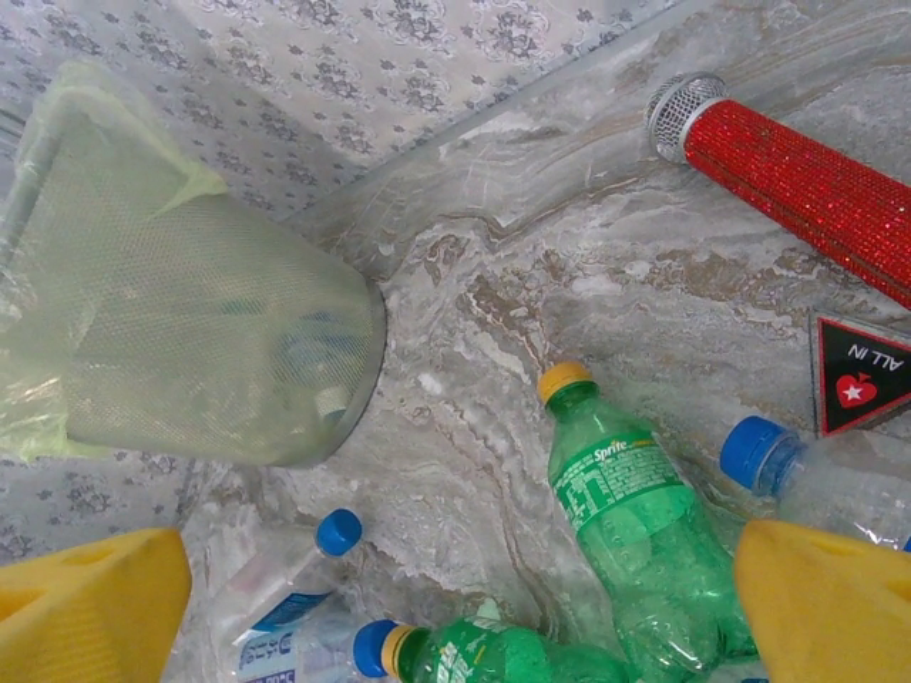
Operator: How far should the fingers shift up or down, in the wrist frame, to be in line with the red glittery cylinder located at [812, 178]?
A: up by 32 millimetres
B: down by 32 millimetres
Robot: A
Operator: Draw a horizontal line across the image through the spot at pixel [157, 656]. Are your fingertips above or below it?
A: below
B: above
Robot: B
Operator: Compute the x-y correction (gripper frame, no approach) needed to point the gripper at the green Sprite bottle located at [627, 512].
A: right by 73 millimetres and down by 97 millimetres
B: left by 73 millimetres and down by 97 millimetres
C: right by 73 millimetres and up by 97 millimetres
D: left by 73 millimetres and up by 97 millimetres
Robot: A
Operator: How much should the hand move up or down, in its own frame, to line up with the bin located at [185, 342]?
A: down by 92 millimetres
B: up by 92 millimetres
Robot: A
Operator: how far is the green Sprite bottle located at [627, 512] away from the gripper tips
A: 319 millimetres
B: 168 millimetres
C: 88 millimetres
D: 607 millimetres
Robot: B
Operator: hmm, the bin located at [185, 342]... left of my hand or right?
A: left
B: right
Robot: A
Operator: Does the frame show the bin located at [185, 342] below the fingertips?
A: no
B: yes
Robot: A
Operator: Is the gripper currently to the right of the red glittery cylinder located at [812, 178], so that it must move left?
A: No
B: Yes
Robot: A
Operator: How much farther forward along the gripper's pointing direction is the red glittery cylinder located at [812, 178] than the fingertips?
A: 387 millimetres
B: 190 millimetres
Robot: B
